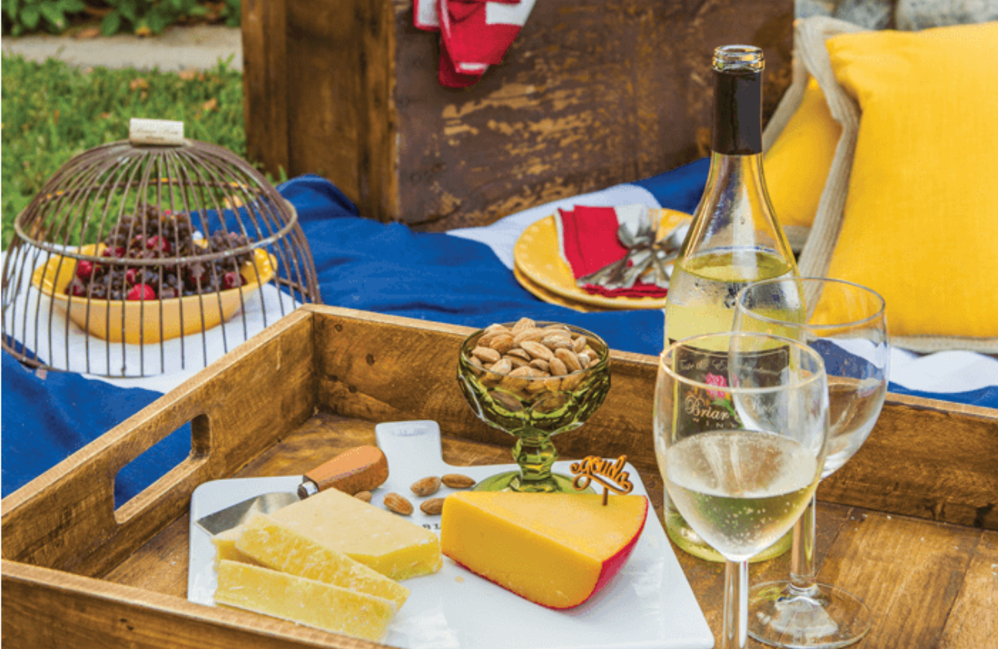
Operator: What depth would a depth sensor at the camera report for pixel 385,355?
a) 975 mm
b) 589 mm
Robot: a
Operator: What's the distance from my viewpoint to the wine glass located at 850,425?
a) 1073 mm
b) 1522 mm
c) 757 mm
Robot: c
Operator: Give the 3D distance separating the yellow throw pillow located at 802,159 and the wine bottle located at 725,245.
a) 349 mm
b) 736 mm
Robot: b
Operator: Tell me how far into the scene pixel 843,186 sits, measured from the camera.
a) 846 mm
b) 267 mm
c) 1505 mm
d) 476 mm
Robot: c
